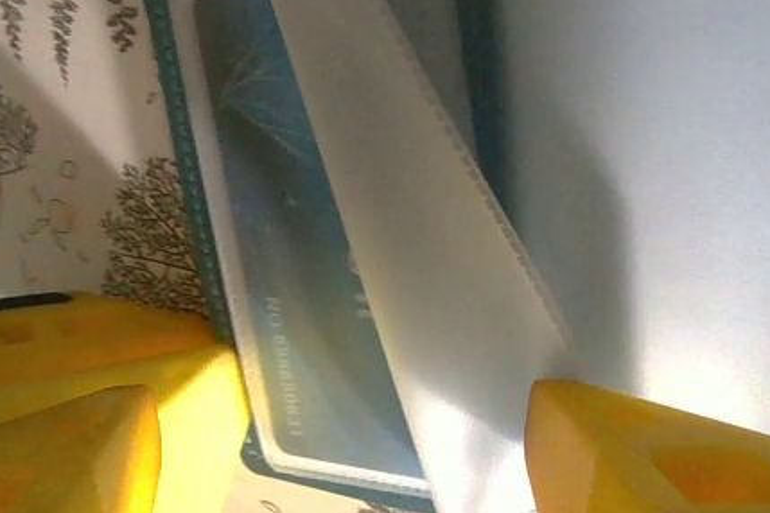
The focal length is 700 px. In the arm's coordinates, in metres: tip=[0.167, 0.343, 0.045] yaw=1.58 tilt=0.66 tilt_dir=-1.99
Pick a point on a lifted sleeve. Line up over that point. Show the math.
Lifted sleeve: at (402, 191)
Going straight down, the gripper lands at: (418, 361)
Offset right in the image ≈ -0.003 m
Offset up in the image ≈ 0.026 m
Image right, in the arm's axes = (cos(yaw), sin(yaw)) = (cos(1.58), sin(1.58)) = (-0.009, 1.000)
Image up, in the arm's axes = (-sin(yaw), cos(yaw)) = (-1.000, -0.009)
Move = offset right × image right + offset up × image up = -0.003 × (-0.009, 1.000) + 0.026 × (-1.000, -0.009) = (-0.026, -0.003) m
Goal = tip + move = (0.167, 0.343) + (-0.026, -0.003) = (0.141, 0.340) m
Length of the move = √((-0.026)² + (-0.003)²) = 0.026 m
Lined up already (within 0.02 m)? 0.026 ≥ 0.02, so no
